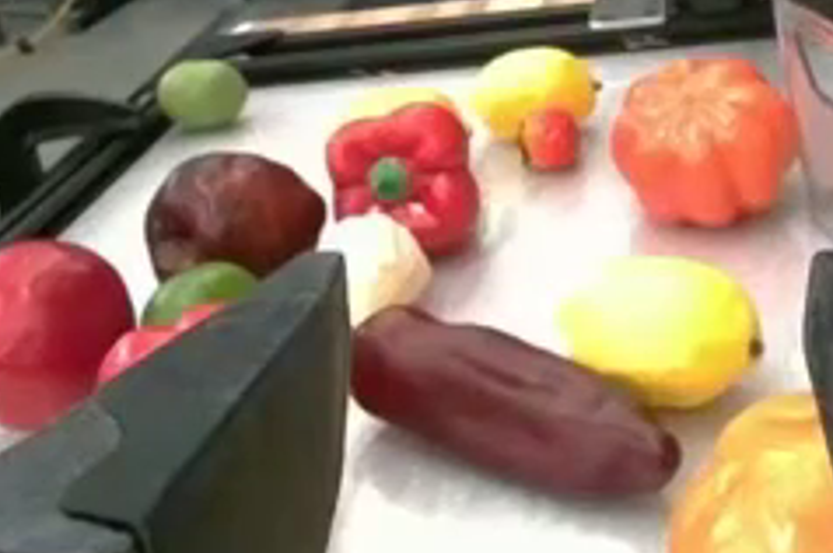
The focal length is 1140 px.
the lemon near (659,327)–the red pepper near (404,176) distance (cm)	15.0
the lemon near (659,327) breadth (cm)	5.9
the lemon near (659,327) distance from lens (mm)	384
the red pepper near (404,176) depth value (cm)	49.3
